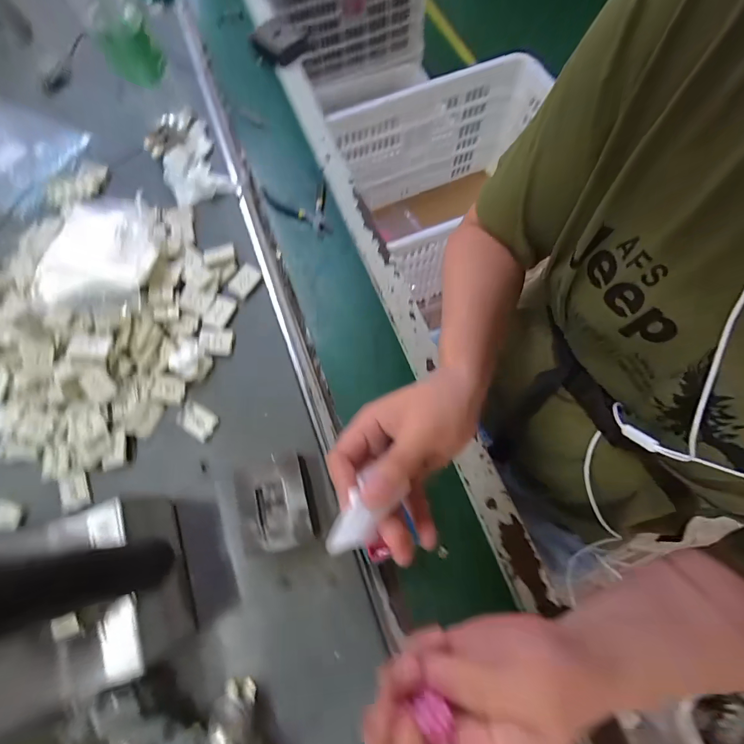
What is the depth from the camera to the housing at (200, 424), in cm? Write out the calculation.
Edge pixels: (180, 409), (214, 432)
Real span parallel to the image plane ≈ 4.4 cm
Span in the image = sqrt((214 - 180)^2 + (432 - 409)^2) = 41 px
Focal length ≈ 370 px
Depth = focal length * real span / span in the image = 370 * 4.4 / 41 = 39.7 cm
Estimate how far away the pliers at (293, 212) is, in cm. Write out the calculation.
Edge pixels: (260, 189), (326, 189)
Real span parallel to the image plane ≈ 9.5 cm
Span in the image = 326 - 260 = 66 px
Depth = focal length * real span / span in the image = 370 * 9.5 / 66 = 53.3 cm
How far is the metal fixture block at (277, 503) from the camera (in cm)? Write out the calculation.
Edge pixels: (268, 461), (287, 551)
Real span parallel to the image plane ≈ 9.0 cm
Span in the image = sqrt((287 - 268)^2 + (551 - 461)^2) = 92 px
Depth = focal length * real span / span in the image = 370 * 9.0 / 92 = 36.2 cm
